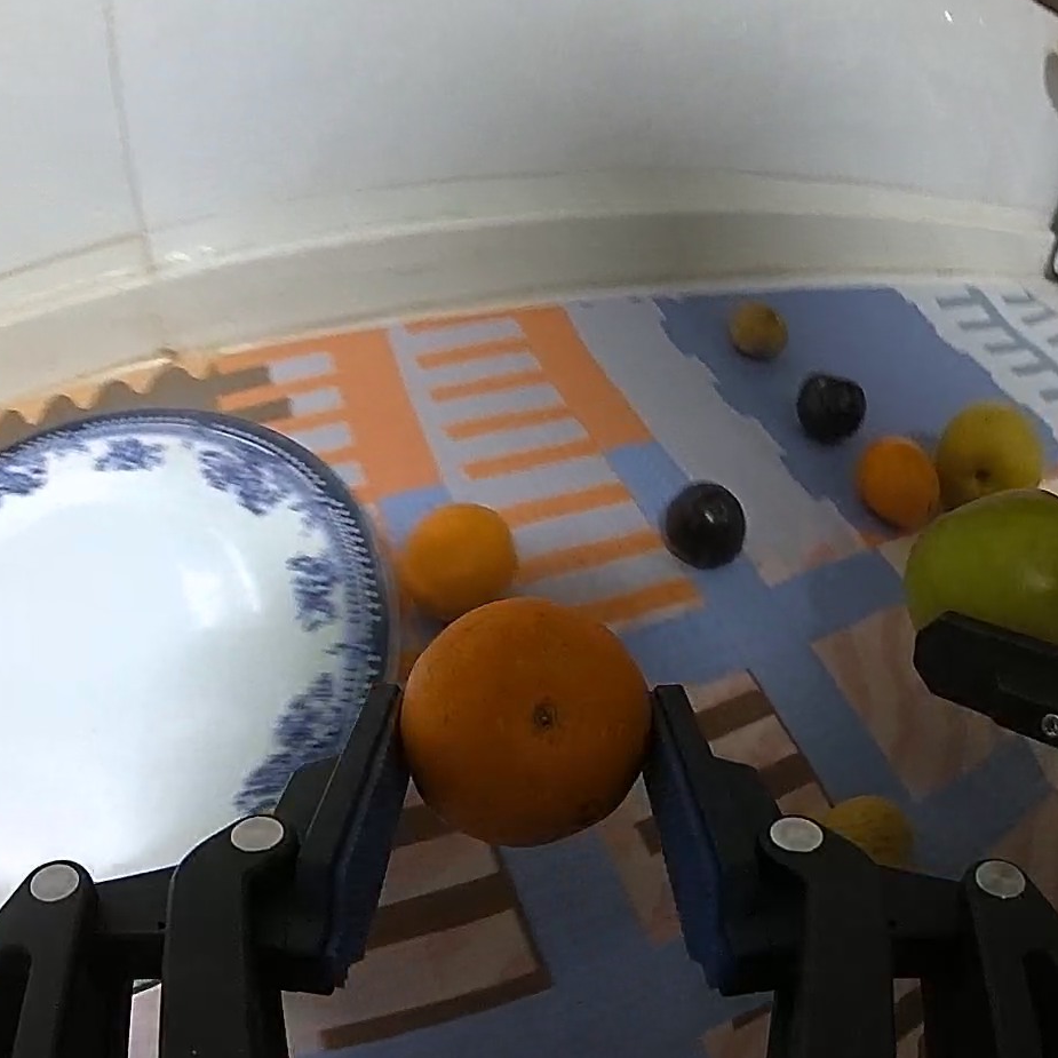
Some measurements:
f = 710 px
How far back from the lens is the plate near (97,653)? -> 18.3 cm
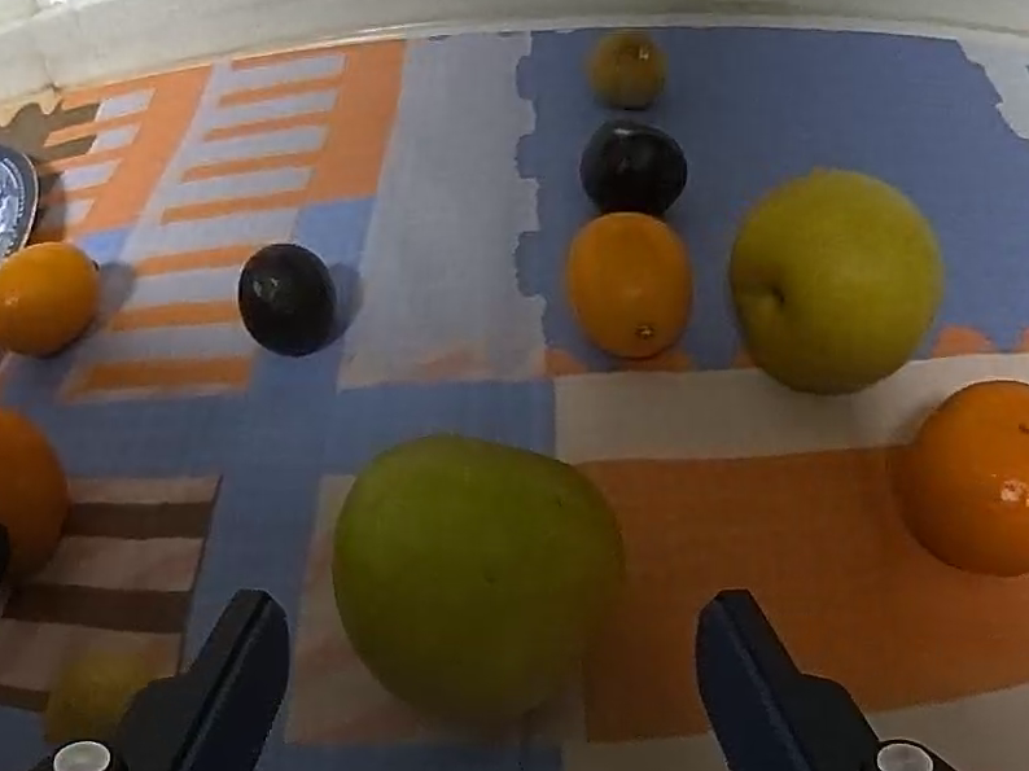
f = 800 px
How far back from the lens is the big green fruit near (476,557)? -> 11.4 cm
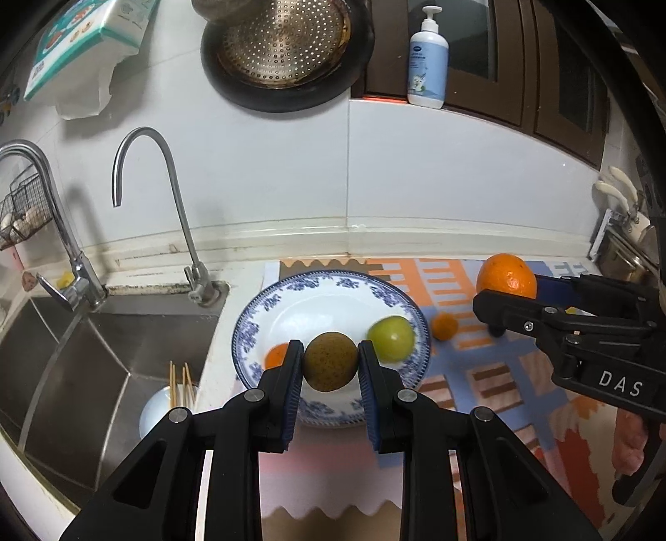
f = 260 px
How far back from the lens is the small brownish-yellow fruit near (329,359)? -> 10.6 cm
